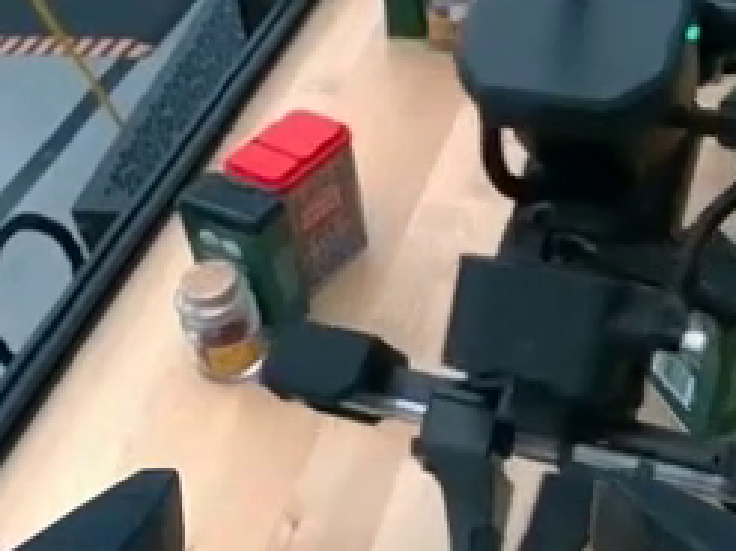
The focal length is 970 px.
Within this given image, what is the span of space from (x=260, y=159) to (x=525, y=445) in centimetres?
26.9

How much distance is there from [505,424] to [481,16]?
12.3cm

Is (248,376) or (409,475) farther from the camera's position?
(248,376)

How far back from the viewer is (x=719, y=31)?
31.5cm

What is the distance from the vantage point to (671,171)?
323 mm

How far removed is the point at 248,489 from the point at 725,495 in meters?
0.243

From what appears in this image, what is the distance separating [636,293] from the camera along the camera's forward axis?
259mm

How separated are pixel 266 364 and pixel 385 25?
0.522m

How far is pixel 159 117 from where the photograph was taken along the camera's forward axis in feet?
3.981

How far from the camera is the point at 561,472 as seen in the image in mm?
301

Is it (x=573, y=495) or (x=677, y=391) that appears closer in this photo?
(x=573, y=495)

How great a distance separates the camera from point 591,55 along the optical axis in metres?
0.255

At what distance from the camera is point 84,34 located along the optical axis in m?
2.776

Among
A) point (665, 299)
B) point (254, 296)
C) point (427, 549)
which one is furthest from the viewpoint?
point (254, 296)

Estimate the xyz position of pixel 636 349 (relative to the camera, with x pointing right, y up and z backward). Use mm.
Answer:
(70, -20, -259)

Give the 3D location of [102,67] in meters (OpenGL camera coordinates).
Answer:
(-0.721, 0.561, -2.621)

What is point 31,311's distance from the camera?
5.565 ft

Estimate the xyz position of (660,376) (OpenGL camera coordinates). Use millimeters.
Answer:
(138, -49, -467)

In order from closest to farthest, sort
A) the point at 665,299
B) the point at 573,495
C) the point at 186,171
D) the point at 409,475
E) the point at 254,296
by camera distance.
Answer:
the point at 665,299, the point at 573,495, the point at 409,475, the point at 254,296, the point at 186,171

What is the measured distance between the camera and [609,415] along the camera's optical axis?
0.988 feet

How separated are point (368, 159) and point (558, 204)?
0.346m

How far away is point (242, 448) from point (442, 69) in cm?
36.2

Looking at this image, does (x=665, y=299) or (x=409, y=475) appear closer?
(x=665, y=299)
